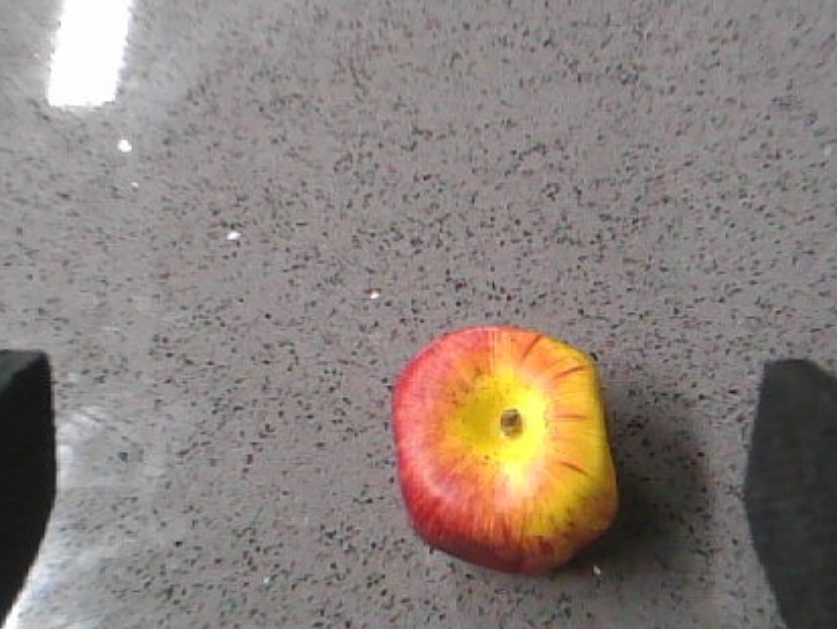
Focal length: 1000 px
**To pick up the apple, how wide is it across?
Options: 0.06 m | 0.16 m | 0.25 m | 0.10 m**
0.06 m

**What's the depth of the apple in this frame?
Options: 0.28 m | 0.53 m | 0.15 m | 0.08 m**
0.28 m

